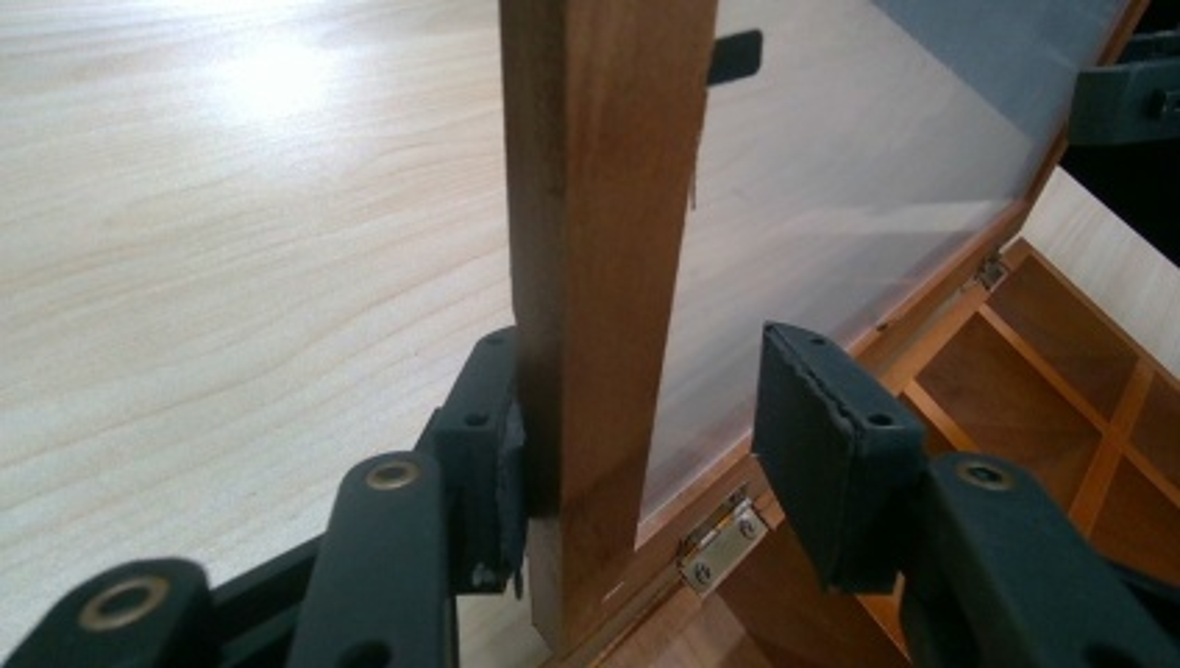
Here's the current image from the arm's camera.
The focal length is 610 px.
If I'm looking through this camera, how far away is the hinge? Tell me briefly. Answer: Estimated at 115 millimetres.
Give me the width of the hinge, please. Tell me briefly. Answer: About 11 millimetres.
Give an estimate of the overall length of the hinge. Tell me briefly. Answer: It's about 21 millimetres long.
